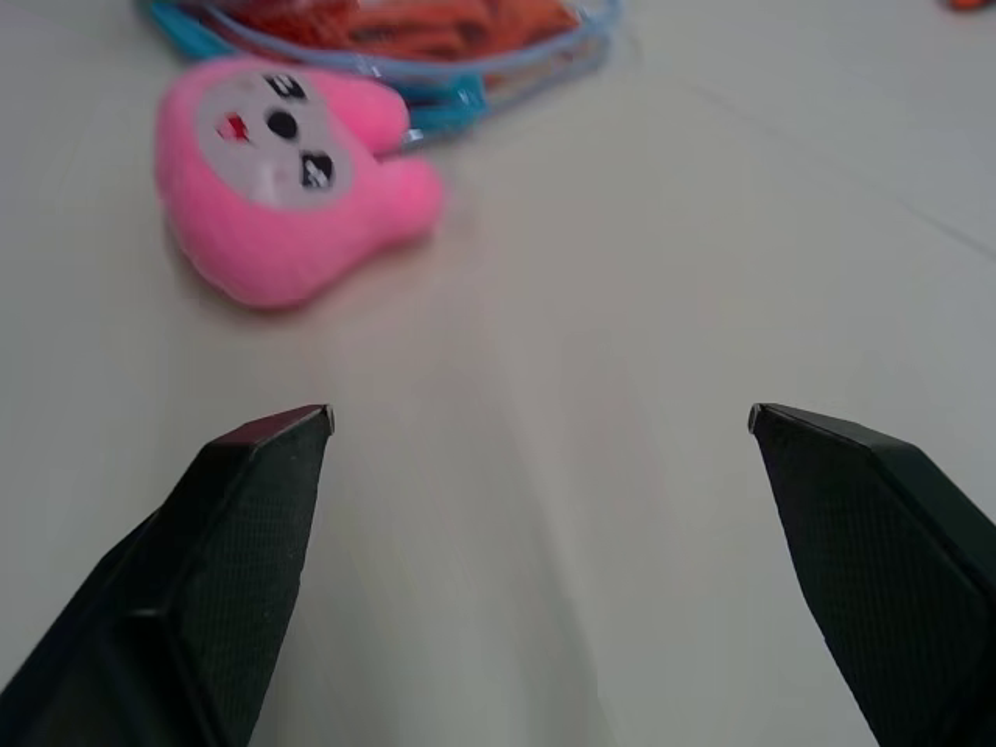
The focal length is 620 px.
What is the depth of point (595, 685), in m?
0.17
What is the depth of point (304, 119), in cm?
21.8
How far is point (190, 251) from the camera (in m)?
0.20
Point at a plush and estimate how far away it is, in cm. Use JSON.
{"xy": [282, 193], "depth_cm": 20.3}
